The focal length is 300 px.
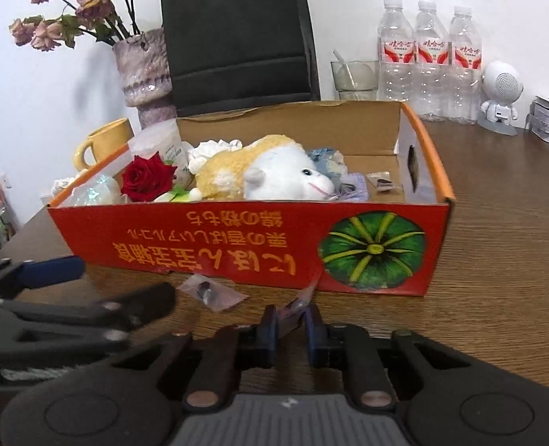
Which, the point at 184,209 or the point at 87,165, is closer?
the point at 184,209

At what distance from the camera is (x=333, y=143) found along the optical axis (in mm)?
352

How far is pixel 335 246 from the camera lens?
159mm

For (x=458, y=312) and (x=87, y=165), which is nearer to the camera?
(x=458, y=312)

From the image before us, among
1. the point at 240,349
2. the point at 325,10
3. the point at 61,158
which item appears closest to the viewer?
the point at 240,349

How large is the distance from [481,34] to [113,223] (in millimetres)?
642

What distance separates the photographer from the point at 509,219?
0.699 feet

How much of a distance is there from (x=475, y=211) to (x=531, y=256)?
0.241ft

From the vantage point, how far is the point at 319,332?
96 mm

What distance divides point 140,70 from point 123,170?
0.29m

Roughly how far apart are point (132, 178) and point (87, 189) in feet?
0.16

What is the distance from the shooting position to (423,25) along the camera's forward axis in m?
0.38

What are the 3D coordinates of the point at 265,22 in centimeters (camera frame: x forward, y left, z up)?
(39.0, 1.9, 31.9)

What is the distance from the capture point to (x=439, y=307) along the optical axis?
0.524ft

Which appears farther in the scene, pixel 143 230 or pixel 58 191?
pixel 58 191

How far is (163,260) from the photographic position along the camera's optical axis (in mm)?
213

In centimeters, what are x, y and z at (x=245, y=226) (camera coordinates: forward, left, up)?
(16.7, 1.6, -0.2)

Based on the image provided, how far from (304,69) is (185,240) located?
0.36m

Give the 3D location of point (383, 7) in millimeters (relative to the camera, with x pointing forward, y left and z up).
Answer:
(409, -189, 401)

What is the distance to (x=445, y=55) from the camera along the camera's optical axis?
384 millimetres

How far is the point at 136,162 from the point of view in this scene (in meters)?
0.27

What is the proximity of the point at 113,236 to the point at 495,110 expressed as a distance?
23.81 inches

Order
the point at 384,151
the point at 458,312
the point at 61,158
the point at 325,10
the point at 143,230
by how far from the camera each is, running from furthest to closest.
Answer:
the point at 61,158
the point at 325,10
the point at 384,151
the point at 143,230
the point at 458,312
